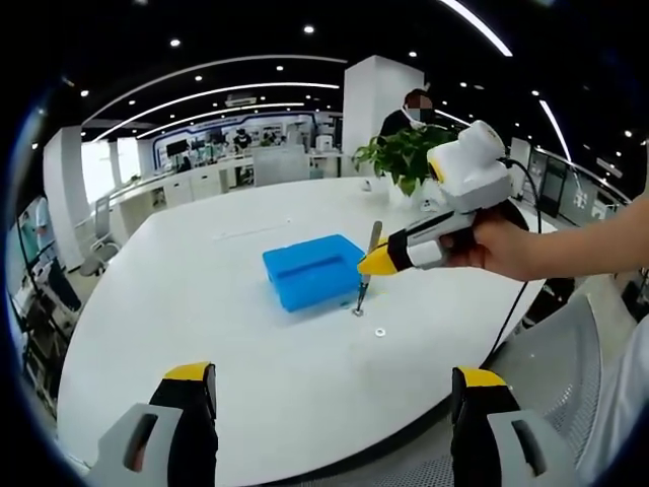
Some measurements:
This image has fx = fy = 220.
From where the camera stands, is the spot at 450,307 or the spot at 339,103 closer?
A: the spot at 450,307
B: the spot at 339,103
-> A: the spot at 450,307
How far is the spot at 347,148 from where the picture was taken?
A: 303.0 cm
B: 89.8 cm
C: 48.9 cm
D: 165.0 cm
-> A: 303.0 cm
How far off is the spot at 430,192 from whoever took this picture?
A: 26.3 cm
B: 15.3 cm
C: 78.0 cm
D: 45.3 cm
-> C: 78.0 cm
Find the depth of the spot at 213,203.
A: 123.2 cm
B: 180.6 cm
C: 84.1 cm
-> C: 84.1 cm
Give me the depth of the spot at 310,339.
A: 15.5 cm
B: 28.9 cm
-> B: 28.9 cm
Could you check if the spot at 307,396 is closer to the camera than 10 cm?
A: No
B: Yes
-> A: No
